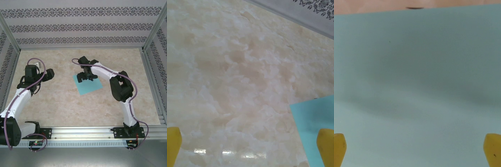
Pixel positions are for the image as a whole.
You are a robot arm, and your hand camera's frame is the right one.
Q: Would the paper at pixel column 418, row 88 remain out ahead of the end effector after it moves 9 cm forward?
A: nope
